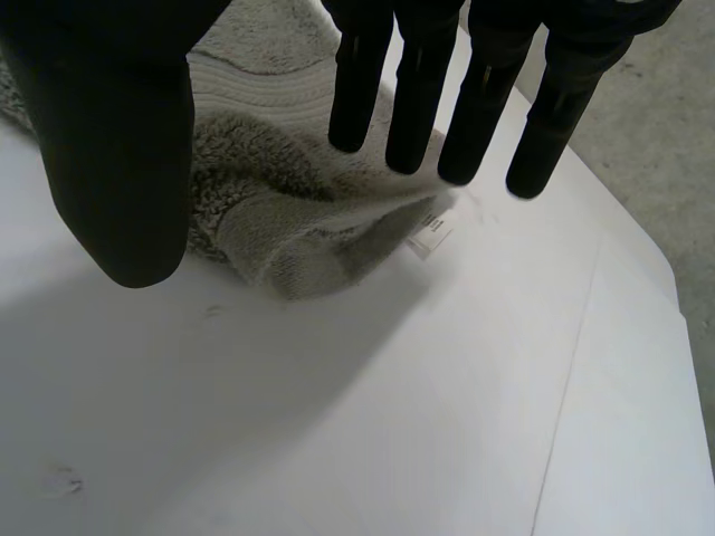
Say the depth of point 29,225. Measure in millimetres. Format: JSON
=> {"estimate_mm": 117}
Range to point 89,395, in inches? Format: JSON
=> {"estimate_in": 4.1}
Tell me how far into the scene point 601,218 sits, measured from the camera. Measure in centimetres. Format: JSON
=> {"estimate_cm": 47.6}
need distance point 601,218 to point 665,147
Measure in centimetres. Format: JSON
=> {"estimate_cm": 17.1}
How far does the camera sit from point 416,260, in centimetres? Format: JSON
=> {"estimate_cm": 21.5}
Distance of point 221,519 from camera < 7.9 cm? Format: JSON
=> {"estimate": false}
